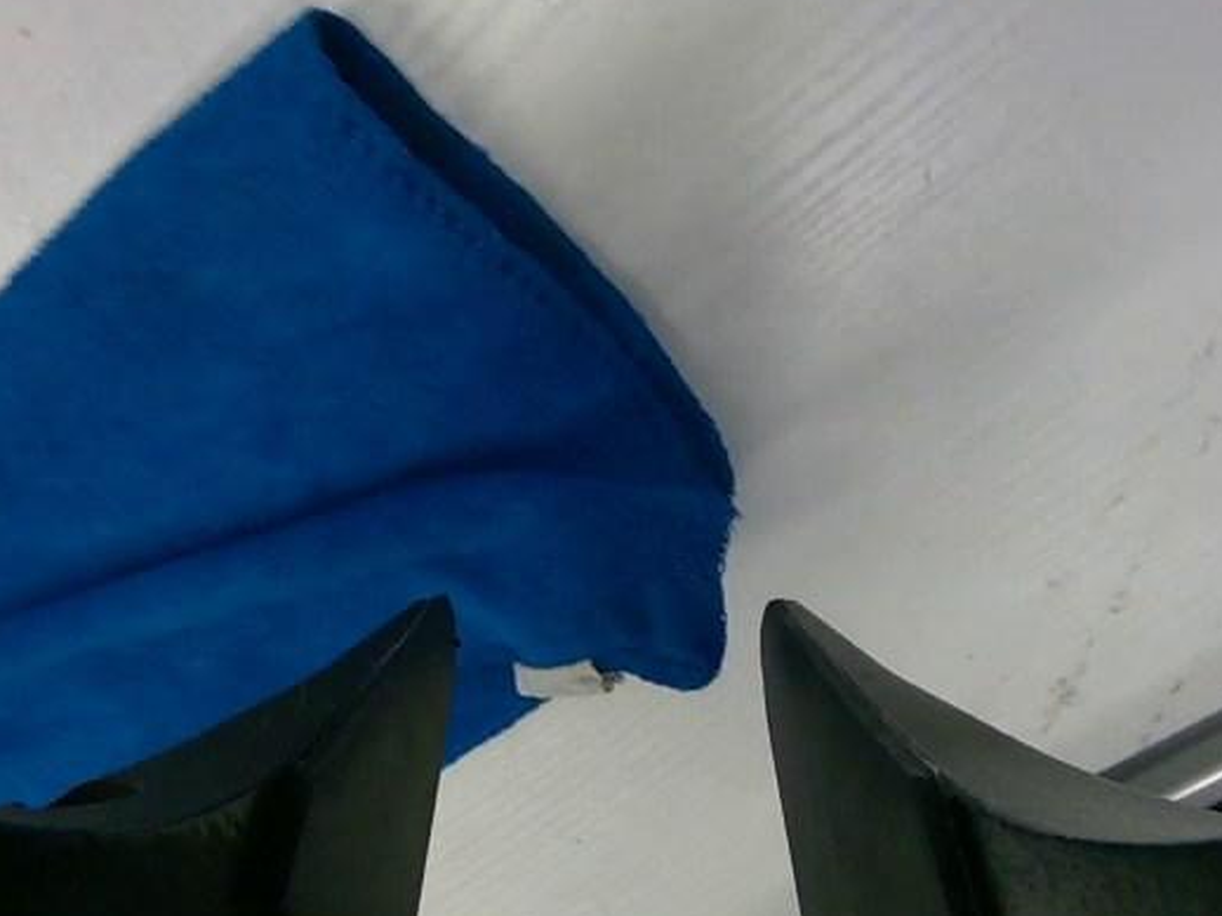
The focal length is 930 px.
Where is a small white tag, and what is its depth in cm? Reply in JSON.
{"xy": [578, 679], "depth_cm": 20.3}
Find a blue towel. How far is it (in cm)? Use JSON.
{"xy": [309, 385], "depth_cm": 17.2}
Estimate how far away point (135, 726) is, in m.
0.210
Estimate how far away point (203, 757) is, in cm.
8.4
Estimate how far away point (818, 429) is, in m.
0.178
